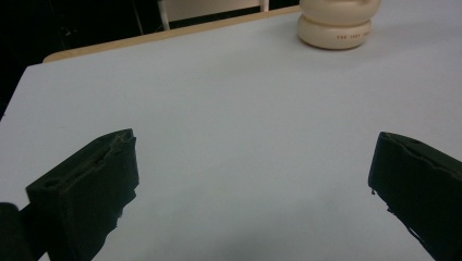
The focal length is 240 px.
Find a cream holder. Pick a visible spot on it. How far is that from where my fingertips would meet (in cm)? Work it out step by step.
Where the fingertips would meet: at (251, 146), depth ≈ 11.4 cm
Cream holder: at (333, 20), depth ≈ 30.2 cm
Forward = object depth - fingertip depth = 30.2 - 11.4 = 18.8 cm
Right of the fingertips ≈ 12.2 cm
Down from the fingertips ≈ -15.0 cm
Straight-line distance = sqrt(forward^2 + right^2 + down^2) = sqrt(18.8^2 + 12.2^2 + (-15.0)^2) = 27.0 cm
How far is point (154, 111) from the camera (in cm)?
25.0
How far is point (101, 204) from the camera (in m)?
0.07
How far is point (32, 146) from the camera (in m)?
0.22
